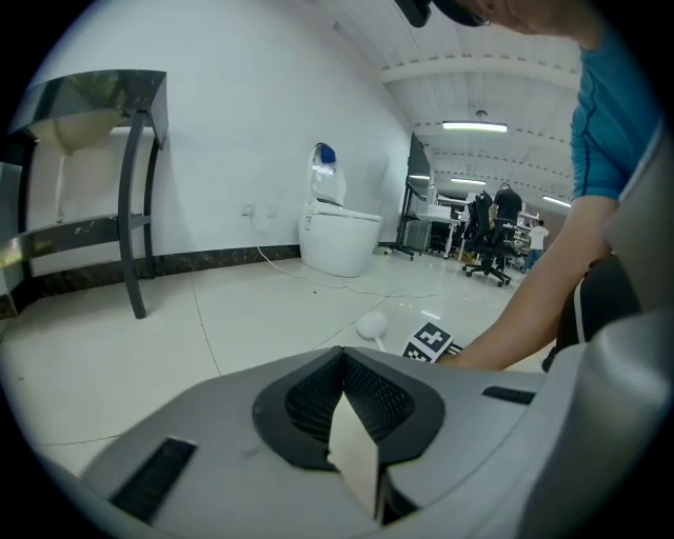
Which is closer to the camera if you compare the spot at pixel <415, 244> and the spot at pixel <433, 304>? Answer: The spot at pixel <433, 304>, I think.
Can you estimate how far the spot at pixel <430, 147> is from the spot at pixel <436, 303> in centimeters? Answer: Straight line: 487.3 centimetres.
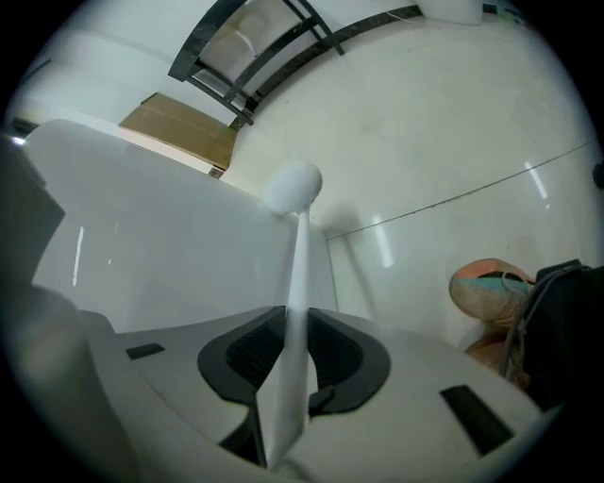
Which is closer to the camera if you compare the spot at pixel <388, 270> and the spot at pixel <210, 126>? Answer: The spot at pixel <388, 270>, I think.
Can you estimate how far the spot at pixel <210, 126> is from the spot at pixel <201, 169> in centimeters? Answer: Straight line: 49.8 centimetres.
